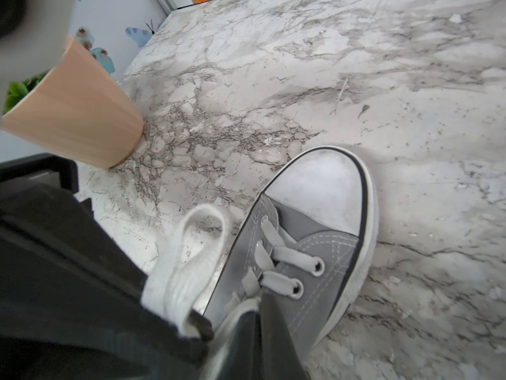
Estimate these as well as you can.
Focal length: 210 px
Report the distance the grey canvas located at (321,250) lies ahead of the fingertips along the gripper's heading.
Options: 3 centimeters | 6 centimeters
3 centimeters
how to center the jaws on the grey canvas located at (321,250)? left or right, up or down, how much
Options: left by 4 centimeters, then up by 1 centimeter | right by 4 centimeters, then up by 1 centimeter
right by 4 centimeters, then up by 1 centimeter
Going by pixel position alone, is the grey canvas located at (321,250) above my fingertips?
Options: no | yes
yes
